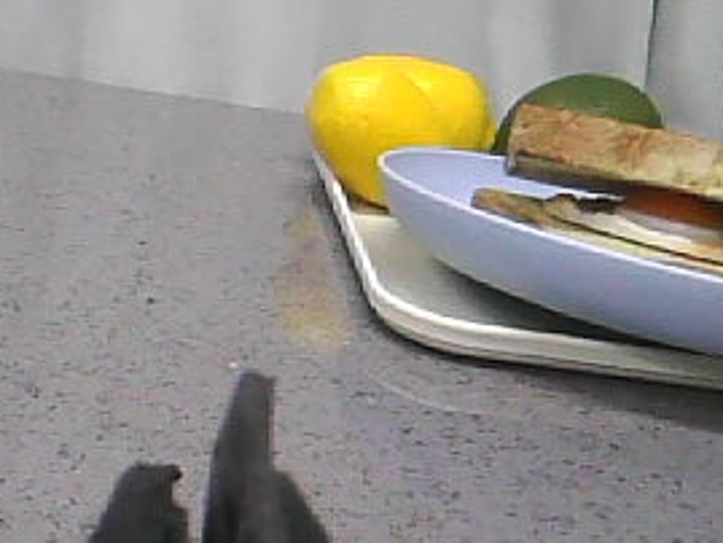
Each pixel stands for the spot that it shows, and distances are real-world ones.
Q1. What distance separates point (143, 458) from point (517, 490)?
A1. Close to 10.6 centimetres.

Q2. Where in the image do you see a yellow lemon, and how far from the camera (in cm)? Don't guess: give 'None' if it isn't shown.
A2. (401, 122), 58.5 centimetres

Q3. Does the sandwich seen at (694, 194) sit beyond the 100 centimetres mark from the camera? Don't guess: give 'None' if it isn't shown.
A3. No

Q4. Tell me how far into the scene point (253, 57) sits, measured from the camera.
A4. Close to 79.1 centimetres.

